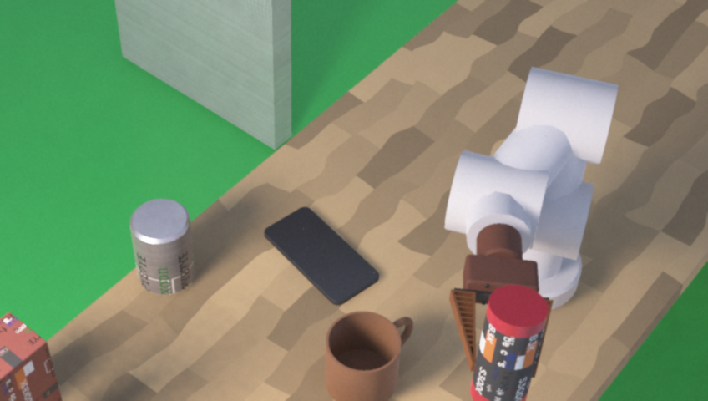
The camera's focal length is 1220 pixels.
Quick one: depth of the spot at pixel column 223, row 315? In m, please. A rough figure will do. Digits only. 1.6
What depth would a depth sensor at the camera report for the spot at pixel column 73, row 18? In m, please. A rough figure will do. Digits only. 3.0
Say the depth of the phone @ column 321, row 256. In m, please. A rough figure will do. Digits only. 1.6
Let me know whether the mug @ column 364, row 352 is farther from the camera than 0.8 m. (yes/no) Yes
